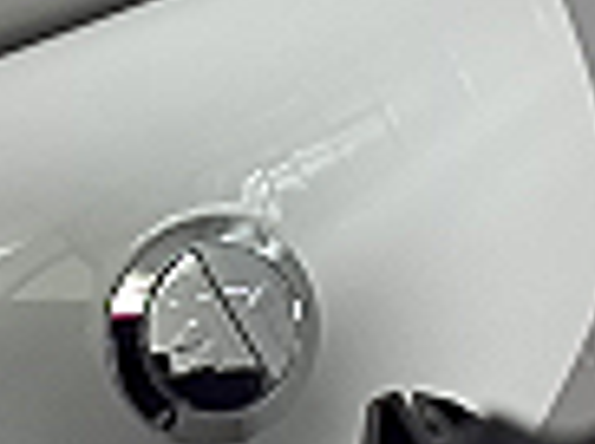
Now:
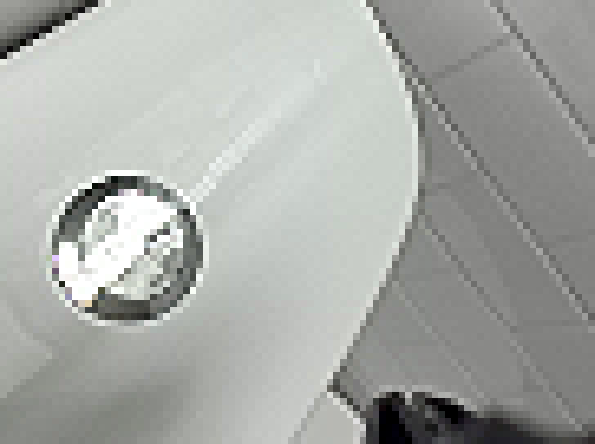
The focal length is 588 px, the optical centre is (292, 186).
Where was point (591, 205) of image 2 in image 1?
out of view
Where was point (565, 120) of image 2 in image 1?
out of view
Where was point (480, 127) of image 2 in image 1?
out of view
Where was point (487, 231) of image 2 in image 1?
out of view
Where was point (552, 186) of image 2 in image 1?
out of view
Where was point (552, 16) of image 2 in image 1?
out of view
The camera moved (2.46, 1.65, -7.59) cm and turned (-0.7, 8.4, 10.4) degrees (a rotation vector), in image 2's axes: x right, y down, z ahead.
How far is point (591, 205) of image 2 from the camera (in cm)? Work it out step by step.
Match in image 1: out of view, so can't triangulate
Estimated depth ~ 39.4 cm
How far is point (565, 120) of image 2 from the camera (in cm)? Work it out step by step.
Match in image 1: out of view, so can't triangulate
Estimated depth ~ 36.9 cm
